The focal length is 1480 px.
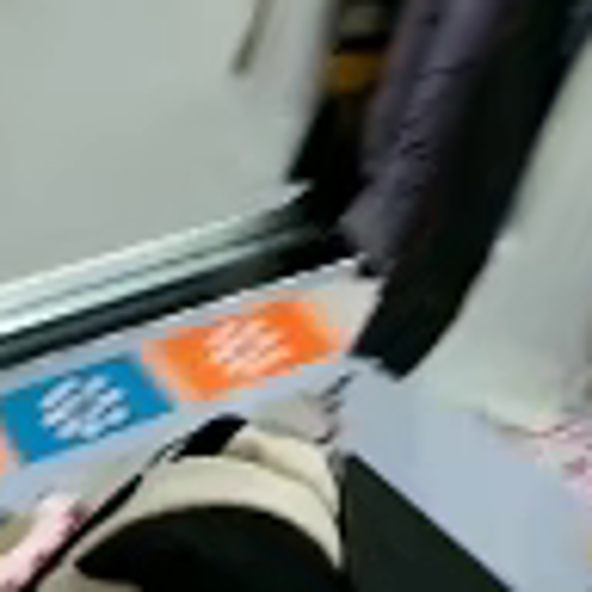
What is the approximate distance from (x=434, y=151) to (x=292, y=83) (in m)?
0.201

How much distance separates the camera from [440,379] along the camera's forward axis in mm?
1235

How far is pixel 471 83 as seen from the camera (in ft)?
3.718

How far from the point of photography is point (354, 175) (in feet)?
4.314

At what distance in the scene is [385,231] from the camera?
124.0cm

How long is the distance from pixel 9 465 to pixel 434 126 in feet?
1.385

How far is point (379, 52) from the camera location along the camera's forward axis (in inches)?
49.13

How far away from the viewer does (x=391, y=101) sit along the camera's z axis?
123.3cm

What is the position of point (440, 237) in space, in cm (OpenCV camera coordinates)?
(11.3, -4.6, 116.0)

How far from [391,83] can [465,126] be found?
0.126m

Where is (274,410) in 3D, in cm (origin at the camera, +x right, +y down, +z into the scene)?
(-1.6, 8.5, 111.1)

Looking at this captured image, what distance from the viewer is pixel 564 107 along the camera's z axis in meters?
1.103

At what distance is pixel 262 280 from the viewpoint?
48.89 inches

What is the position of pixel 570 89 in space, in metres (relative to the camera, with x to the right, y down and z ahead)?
(0.203, -0.153, 1.098)

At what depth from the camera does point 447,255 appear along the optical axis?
1170 mm
